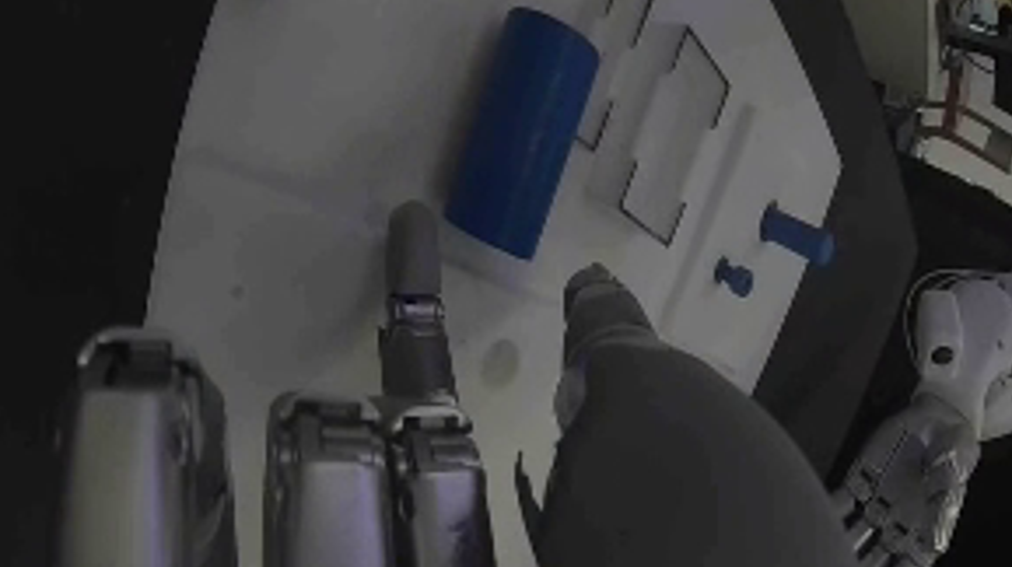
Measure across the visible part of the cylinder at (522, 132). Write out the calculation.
True size ≈ 3.0 cm
Edges: (473, 116), (569, 148)
Size in pixels = √((569 - 473)² + (148 - 116)²) = 101 px
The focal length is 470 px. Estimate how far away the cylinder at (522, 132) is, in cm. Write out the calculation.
Distance = focal length · true size / size in pixels = 470 · 3.0 / 101 = 14.0 cm
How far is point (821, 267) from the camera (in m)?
0.330
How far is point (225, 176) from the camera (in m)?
0.119
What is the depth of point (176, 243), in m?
0.117
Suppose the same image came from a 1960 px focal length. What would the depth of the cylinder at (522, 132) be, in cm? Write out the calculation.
Distance = focal length · true size / size in pixels = 1960 · 3.0 / 101 = 58.2 cm
